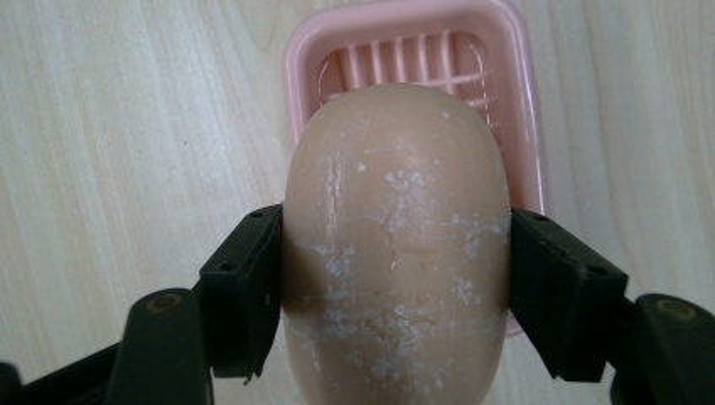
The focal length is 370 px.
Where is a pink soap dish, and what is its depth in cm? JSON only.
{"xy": [447, 46], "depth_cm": 13.0}
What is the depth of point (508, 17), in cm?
12.2
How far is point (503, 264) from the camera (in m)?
0.080
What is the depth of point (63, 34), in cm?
16.1
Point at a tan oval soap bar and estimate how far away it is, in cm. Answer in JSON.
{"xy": [395, 211], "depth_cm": 7.2}
